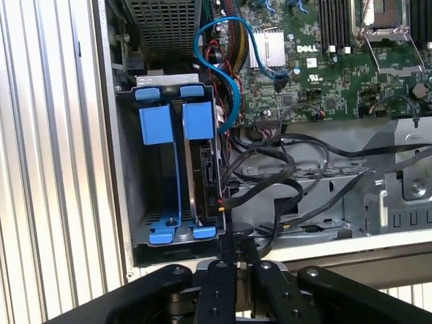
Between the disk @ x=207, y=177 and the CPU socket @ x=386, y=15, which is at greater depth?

CPU socket

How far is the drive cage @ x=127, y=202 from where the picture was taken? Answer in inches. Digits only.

7.4

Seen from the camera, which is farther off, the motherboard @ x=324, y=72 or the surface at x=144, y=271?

motherboard @ x=324, y=72

